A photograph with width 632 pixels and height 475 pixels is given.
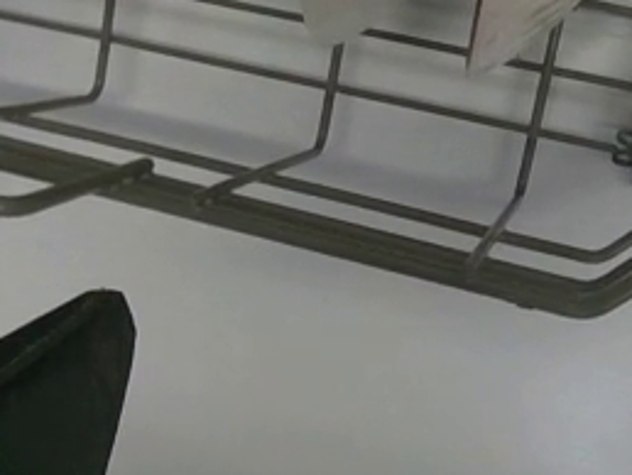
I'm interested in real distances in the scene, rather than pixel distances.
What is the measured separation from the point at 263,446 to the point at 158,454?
0.192 ft

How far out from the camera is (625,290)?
0.902ft

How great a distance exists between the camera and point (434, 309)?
1.465ft

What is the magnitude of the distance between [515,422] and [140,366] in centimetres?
19.1

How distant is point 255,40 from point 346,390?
0.17 metres

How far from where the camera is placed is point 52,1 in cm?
47.2

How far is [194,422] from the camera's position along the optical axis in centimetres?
50.0

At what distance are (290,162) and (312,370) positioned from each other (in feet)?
0.40

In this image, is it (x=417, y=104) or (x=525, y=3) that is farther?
(x=417, y=104)

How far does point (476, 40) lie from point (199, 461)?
1.063 ft

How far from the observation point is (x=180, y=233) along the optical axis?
484 mm

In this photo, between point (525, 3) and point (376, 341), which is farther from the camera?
point (376, 341)

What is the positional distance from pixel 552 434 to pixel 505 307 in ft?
0.21

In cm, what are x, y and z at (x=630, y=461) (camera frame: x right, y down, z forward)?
(14.3, 10.2, 43.1)

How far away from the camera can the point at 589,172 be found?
410 mm

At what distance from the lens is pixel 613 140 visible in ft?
1.32

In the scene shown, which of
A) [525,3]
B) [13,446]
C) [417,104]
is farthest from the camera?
[417,104]

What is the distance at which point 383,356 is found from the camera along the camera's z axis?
0.46 meters

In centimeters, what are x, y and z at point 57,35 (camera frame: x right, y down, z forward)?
(-12.4, -9.8, 47.7)

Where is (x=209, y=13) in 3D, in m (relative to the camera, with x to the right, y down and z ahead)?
(-0.049, -0.104, 0.448)

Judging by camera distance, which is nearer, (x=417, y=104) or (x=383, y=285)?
(x=417, y=104)

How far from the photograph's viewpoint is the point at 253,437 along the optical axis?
49.1 cm

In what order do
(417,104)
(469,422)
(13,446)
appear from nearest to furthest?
(13,446) < (417,104) < (469,422)
